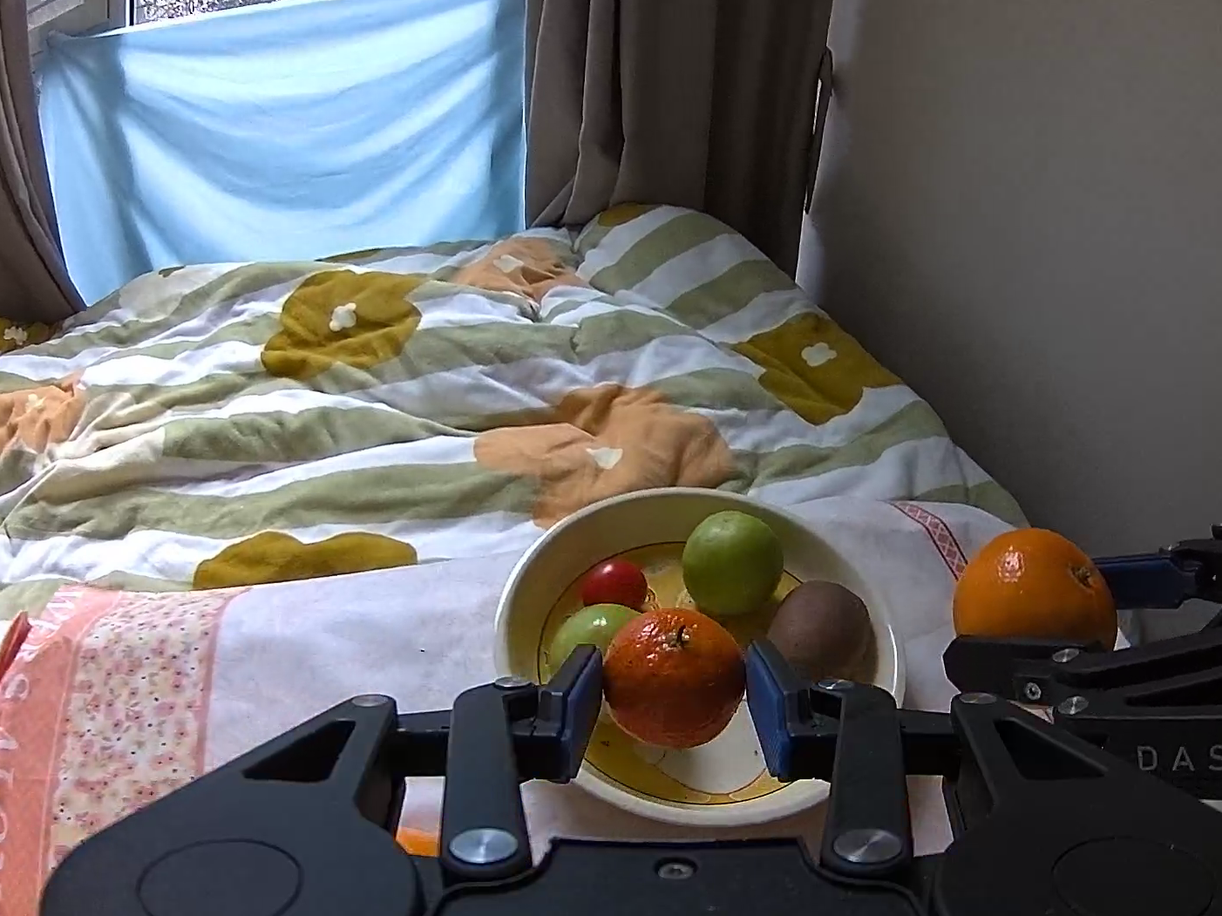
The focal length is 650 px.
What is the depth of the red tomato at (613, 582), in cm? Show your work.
Actual size ≈ 3.2 cm
Edge pixels: (583, 581), (647, 585)
Size in the image = √((647 - 583)² + (585 - 581)²) = 64 px
Distance = focal length · actual size / size in the image = 650 · 3.2 / 64 = 32.5 cm
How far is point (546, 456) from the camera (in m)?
0.688
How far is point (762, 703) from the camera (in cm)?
12.4
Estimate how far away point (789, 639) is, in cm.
30.1
